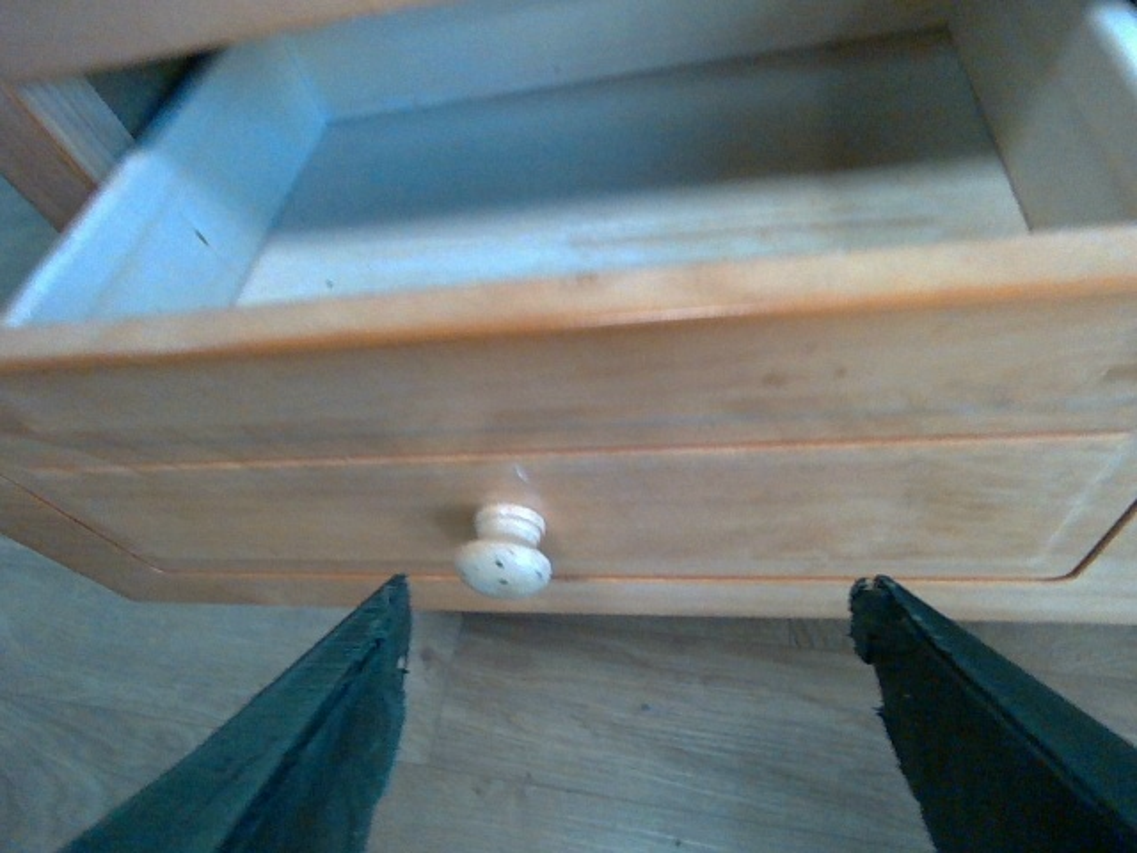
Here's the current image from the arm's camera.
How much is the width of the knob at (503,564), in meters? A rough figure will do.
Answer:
0.02 meters
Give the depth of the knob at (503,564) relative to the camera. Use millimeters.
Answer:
169 millimeters
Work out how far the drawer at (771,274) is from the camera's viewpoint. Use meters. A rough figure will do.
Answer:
0.12 meters
